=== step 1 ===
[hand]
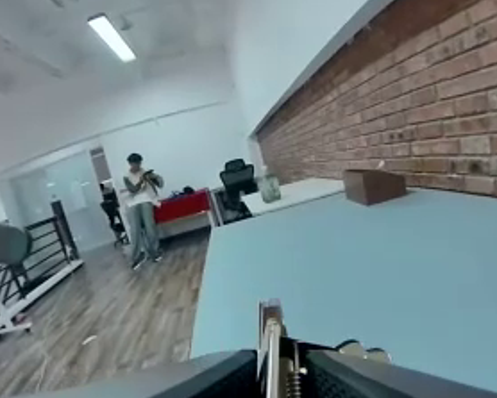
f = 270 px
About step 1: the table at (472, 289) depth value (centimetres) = 27.8
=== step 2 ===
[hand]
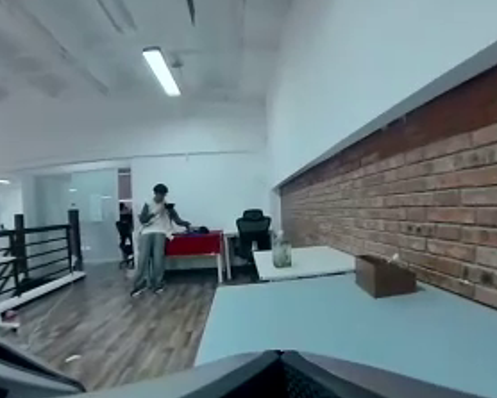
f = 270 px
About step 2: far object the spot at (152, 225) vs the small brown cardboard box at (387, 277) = spot at (152, 225)
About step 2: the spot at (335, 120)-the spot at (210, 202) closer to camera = spot at (335, 120)
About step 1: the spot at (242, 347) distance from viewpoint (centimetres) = 32.7
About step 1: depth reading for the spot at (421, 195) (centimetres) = 77.5
